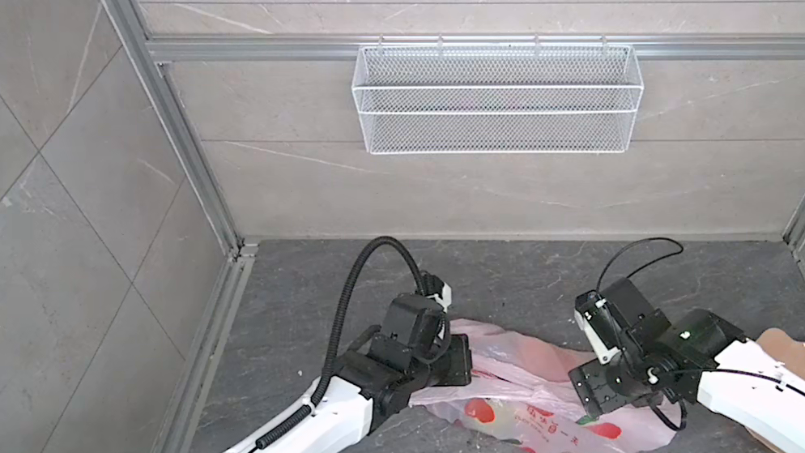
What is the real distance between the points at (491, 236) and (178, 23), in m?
0.660
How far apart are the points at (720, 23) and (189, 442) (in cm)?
107.3
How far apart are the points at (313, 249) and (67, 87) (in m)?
0.508
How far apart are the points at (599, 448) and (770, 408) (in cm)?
36.4
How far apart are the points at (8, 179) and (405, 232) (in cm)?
66.6
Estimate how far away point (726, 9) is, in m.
0.907
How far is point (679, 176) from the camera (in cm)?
114.3
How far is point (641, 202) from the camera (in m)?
1.200
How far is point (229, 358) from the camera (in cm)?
105.4
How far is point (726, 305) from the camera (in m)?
1.130
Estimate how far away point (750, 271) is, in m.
1.188
